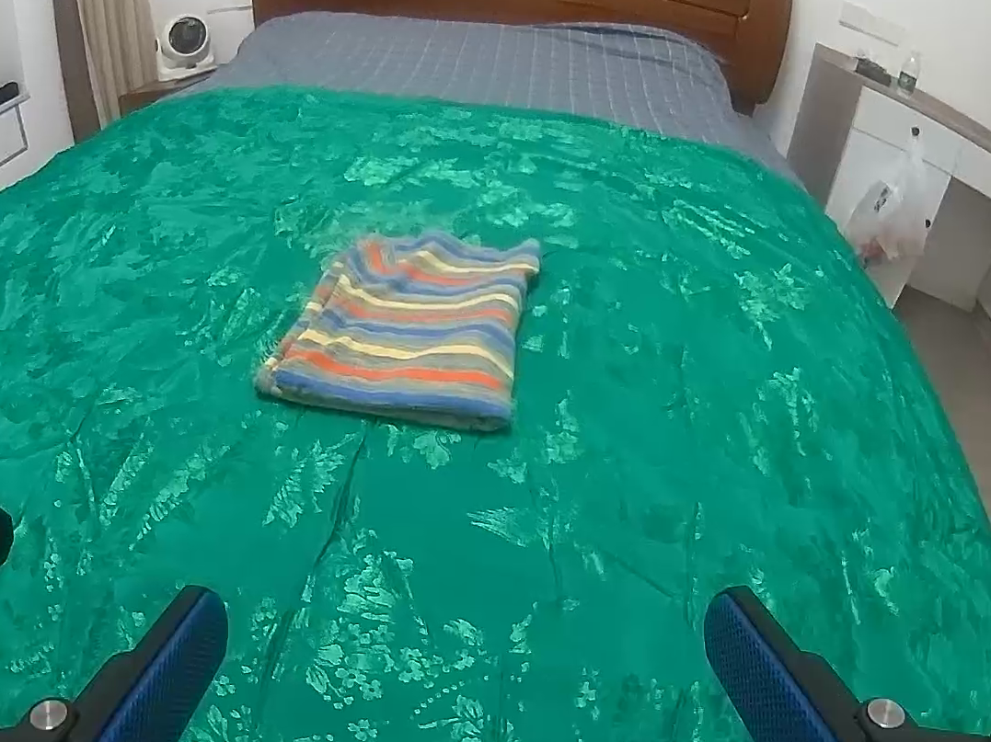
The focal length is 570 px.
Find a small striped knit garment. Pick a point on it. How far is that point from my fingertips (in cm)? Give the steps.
Where the fingertips would meet: at (468, 581), depth ≈ 12.9 cm
Small striped knit garment: at (406, 329), depth ≈ 45.1 cm
Forward = object depth − fingertip depth = 45.1 − 12.9 = 32.2 cm
Right of the fingertips ≈ -4.7 cm
Down from the fingertips ≈ -11.2 cm
Total distance = √(forward² + right² + down²) = √(32.2² + (-4.7)² + (-11.2)²) = 34.4 cm
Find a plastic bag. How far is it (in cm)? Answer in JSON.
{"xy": [886, 225], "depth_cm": 120.4}
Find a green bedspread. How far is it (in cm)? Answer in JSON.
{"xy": [466, 727], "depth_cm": 26.0}
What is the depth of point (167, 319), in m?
0.47
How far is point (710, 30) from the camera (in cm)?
128.5
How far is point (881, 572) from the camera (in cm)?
32.3
